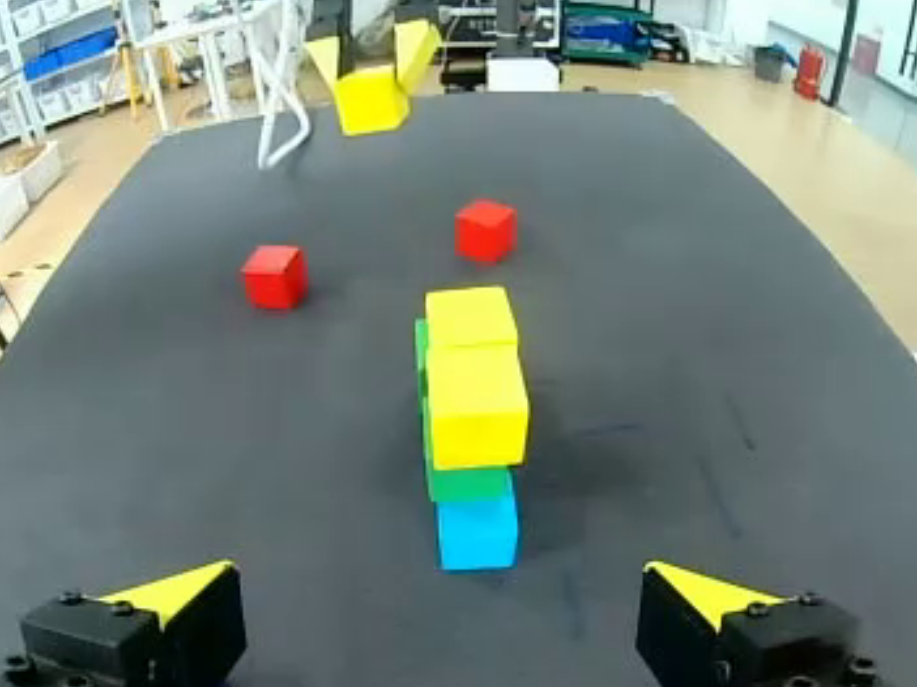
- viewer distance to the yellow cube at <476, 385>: 17.4 cm.
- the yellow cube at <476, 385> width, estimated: 3.0 cm.
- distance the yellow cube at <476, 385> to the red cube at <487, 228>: 20.6 cm.
